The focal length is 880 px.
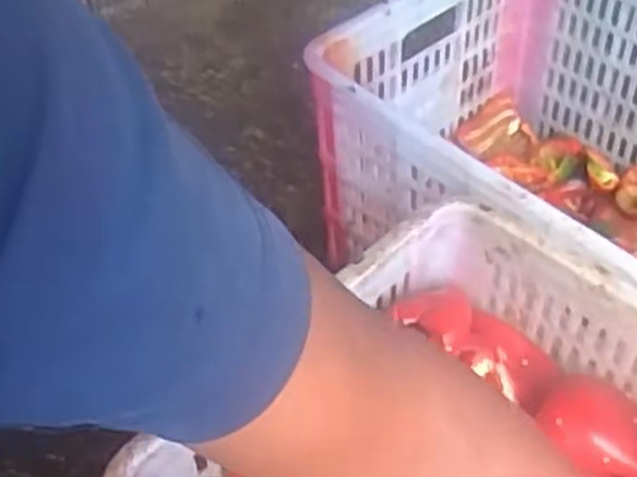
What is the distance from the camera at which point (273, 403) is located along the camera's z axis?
26.0 centimetres

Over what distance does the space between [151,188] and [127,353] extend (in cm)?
4.2

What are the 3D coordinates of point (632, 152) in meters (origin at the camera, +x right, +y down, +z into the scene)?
(0.363, -0.099, 1.001)

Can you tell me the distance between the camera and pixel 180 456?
0.569m

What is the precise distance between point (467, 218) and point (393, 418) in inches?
15.78

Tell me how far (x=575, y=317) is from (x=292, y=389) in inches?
17.94

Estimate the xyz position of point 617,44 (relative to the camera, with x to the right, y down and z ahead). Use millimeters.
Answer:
(325, -208, 952)

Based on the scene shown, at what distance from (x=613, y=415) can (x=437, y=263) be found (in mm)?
191

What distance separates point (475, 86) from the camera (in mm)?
1034

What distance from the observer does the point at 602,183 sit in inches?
39.41

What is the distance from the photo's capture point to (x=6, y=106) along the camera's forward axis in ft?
0.621

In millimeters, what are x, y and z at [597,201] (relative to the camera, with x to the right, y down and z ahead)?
(323, -42, 1000)

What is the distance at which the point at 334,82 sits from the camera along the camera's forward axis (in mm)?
784

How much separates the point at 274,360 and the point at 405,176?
0.547 m

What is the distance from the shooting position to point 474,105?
1047 millimetres

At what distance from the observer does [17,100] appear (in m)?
0.190

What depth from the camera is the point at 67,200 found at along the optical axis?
0.679 feet

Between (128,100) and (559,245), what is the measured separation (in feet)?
1.563
